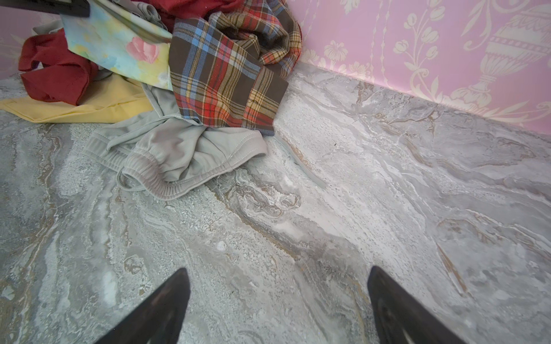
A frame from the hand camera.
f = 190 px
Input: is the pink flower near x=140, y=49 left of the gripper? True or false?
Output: True
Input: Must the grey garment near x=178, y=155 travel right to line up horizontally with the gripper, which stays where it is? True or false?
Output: True
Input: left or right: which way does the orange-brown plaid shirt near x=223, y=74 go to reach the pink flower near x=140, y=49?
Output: Left
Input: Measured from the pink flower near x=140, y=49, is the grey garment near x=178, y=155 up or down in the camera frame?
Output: Down
